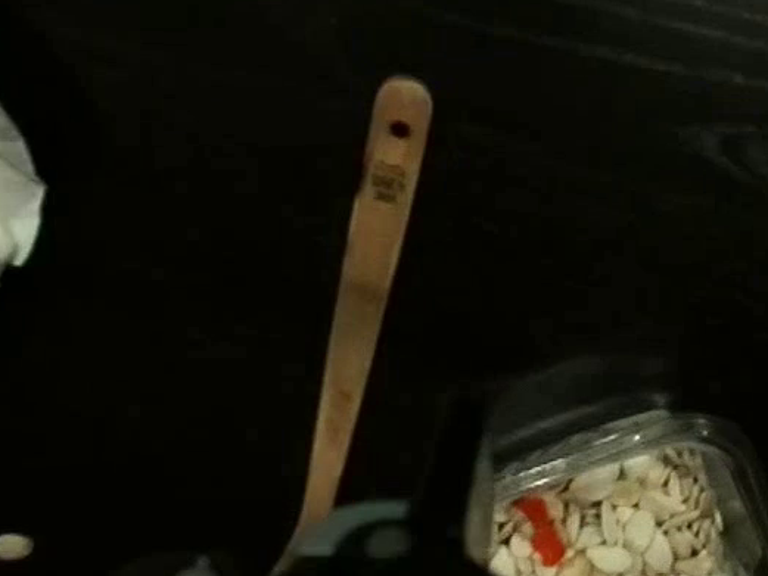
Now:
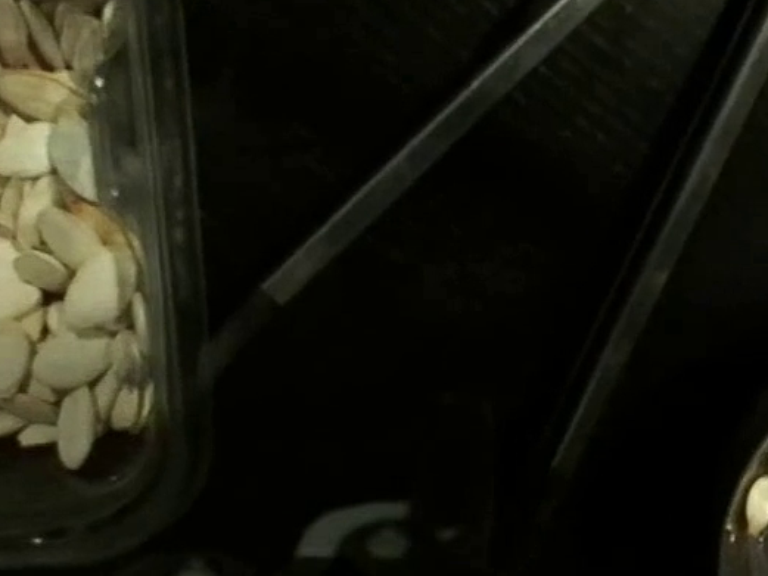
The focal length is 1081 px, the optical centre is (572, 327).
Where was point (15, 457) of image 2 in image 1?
out of view
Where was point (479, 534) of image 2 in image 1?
on the gripper
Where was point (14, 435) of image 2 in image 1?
out of view
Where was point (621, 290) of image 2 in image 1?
out of view
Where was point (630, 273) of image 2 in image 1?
out of view
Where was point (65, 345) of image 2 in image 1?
out of view
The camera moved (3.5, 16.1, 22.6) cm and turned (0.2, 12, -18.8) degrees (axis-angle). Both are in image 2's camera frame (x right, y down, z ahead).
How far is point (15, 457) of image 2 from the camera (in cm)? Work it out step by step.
Same point in image 1: out of view, so can't triangulate
Depth ~ 25.3 cm
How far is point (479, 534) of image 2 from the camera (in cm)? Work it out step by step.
Same point in image 1: it moves with the camera, so can't triangulate
Depth ~ 12.6 cm
